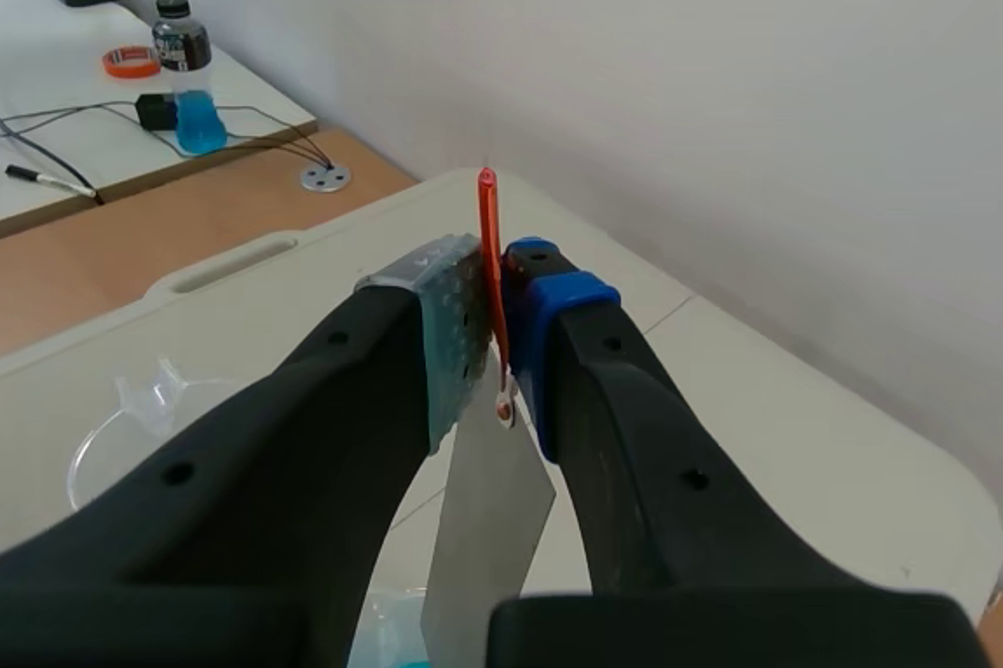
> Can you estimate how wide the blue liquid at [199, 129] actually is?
Approx. 6.2 cm
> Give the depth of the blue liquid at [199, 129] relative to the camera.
Approx. 100.8 cm
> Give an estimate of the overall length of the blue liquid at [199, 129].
Approx. 9.2 cm
